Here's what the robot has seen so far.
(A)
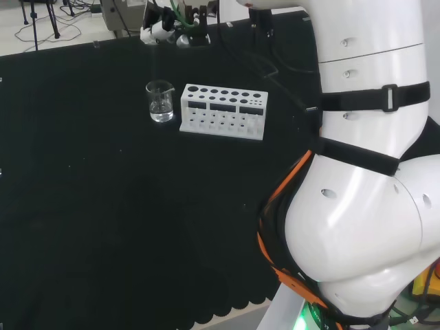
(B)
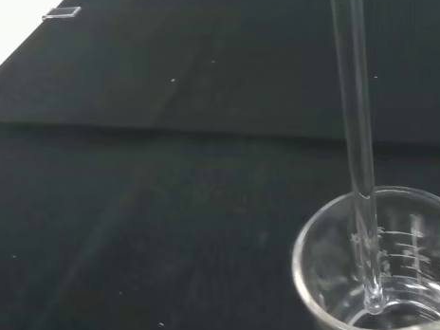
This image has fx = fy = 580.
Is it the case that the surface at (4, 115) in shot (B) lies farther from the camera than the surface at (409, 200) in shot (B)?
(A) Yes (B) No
A
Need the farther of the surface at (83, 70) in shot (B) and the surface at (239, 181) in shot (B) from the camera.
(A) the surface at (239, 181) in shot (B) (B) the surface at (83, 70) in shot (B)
B
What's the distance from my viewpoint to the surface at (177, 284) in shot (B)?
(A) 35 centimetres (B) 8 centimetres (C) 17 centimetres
A
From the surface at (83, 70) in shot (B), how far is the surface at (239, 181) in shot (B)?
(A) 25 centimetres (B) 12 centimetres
A
